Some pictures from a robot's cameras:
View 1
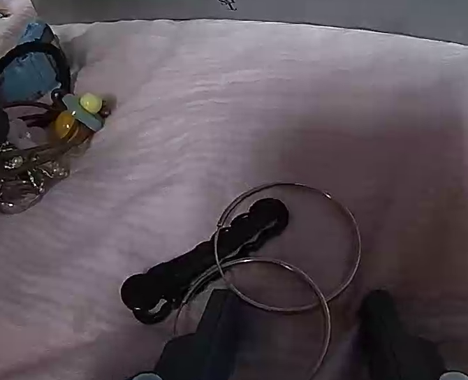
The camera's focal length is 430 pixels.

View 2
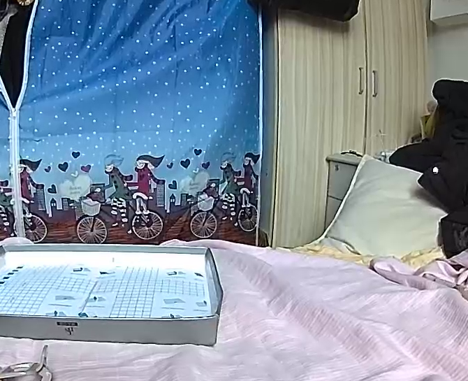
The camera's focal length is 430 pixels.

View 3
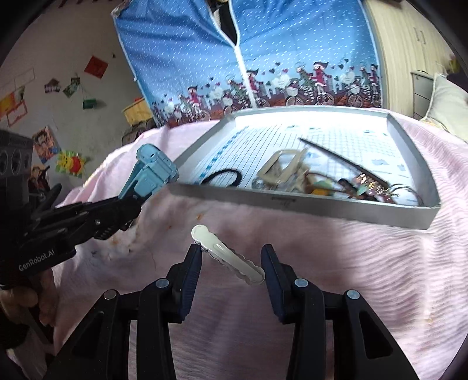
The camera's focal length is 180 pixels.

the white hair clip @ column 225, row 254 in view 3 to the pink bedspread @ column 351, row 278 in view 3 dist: 9.2 cm.
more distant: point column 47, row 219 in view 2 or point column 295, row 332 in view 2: Point column 47, row 219 in view 2.
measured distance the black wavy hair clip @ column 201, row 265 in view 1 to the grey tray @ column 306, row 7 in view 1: 13.8 cm.
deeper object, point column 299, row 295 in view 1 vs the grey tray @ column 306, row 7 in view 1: The grey tray @ column 306, row 7 in view 1.
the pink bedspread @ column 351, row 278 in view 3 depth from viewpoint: 9.9 cm.
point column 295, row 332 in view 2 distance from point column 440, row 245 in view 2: 55.0 cm.
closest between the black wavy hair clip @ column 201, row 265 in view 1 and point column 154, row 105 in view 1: The black wavy hair clip @ column 201, row 265 in view 1.
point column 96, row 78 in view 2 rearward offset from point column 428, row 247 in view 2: 36.0 cm.
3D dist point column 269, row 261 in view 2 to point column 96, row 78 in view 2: 86.1 cm.
